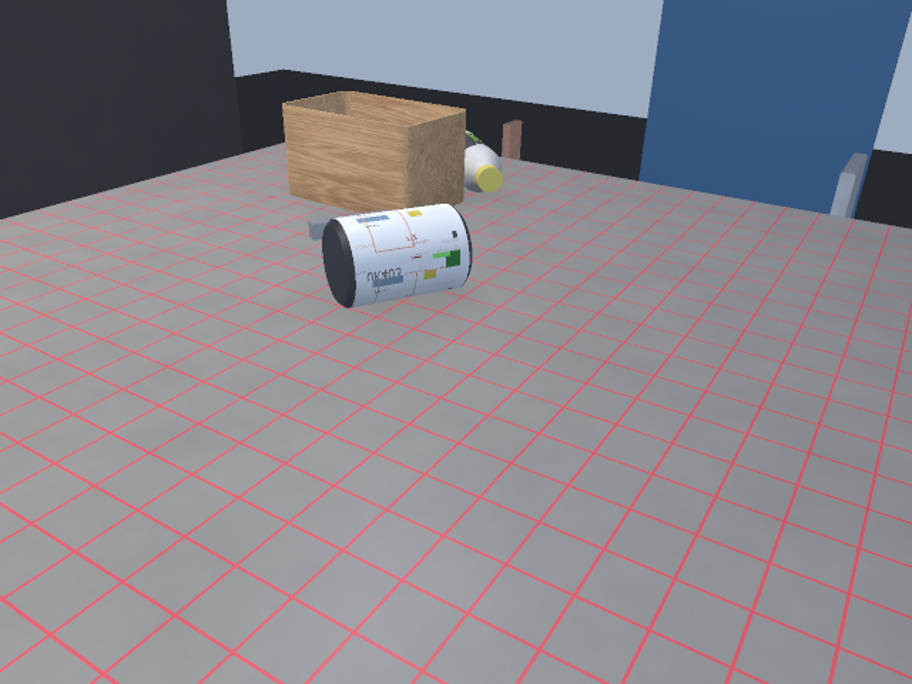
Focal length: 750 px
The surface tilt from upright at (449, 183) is 0 deg.
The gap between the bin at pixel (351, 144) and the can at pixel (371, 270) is 13.1 cm.
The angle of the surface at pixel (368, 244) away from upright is 42 deg.
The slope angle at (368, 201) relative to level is 90 deg.
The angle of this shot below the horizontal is 28 deg.
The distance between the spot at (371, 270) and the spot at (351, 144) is 27.7 cm.
